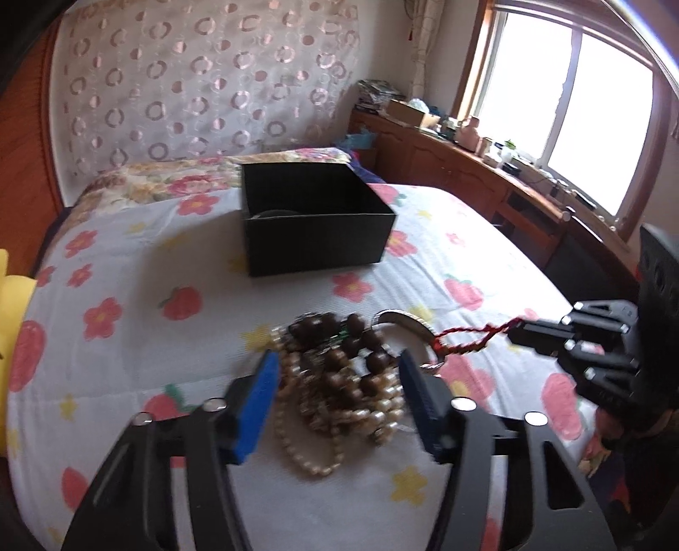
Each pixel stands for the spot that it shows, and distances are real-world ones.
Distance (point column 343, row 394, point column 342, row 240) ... 12.9 centimetres
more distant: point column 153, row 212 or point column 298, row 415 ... point column 153, row 212
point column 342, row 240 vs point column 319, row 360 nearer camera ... point column 319, row 360
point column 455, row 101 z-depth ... 146.4 centimetres
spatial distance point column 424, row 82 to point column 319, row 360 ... 235.1 centimetres
